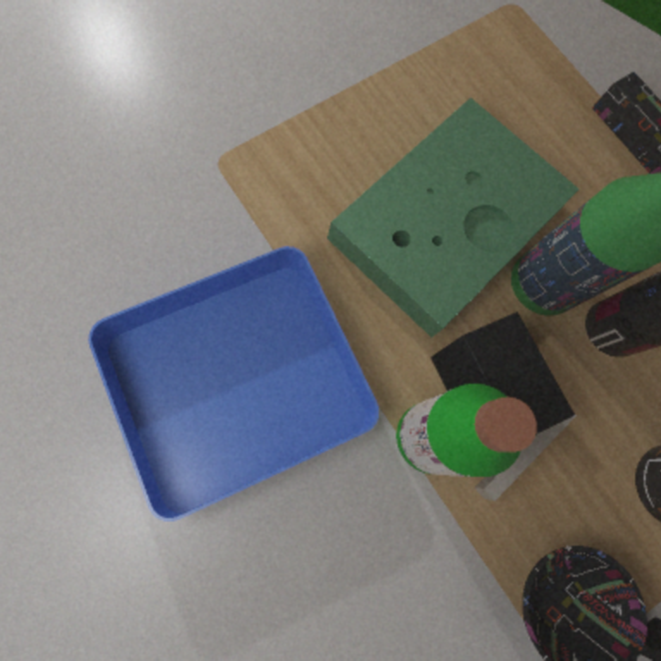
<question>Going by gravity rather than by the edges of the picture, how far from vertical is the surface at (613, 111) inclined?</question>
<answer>0 degrees</answer>
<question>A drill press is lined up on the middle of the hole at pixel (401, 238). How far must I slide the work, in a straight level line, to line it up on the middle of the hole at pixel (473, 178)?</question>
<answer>8.9 cm</answer>
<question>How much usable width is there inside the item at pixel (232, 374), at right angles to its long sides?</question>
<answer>15.6 cm</answer>
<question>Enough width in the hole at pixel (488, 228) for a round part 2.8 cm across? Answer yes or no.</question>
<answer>yes</answer>
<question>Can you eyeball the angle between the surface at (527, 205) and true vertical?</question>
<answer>90 degrees</answer>
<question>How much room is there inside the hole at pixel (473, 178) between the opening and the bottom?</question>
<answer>0.4 cm</answer>
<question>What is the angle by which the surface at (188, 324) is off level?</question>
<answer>0 degrees</answer>
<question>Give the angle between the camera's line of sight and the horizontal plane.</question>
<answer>74 degrees</answer>
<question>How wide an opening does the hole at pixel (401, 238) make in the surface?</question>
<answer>1.6 cm</answer>
